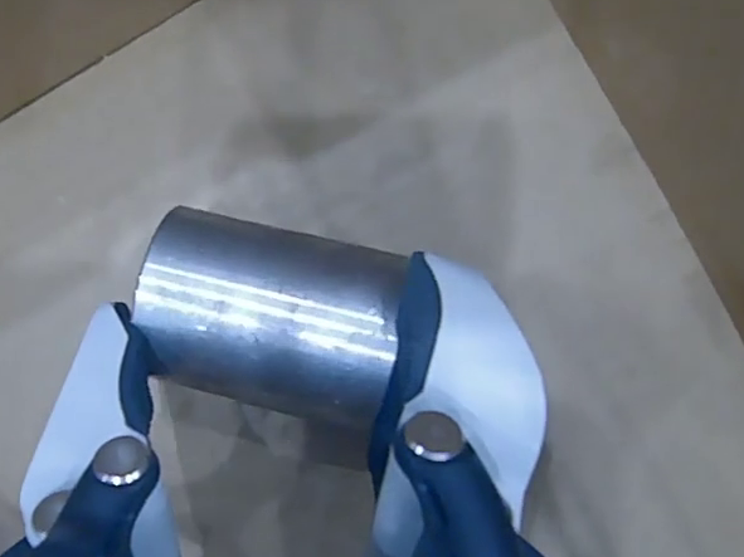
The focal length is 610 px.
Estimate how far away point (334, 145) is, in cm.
15.3
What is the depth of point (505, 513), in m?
0.078
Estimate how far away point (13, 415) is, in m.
0.161
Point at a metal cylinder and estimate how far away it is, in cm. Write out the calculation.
Position in the image: (258, 314)
Opposite edges: (247, 402), (286, 230)
Size in pixels = sqrt((286 - 247)^2 + (402 - 230)^2) = 176 px
Actual size: about 3.5 cm
Depth = focal length * actual size / size in pixels = 610 * 3.5 / 176 = 12.1 cm
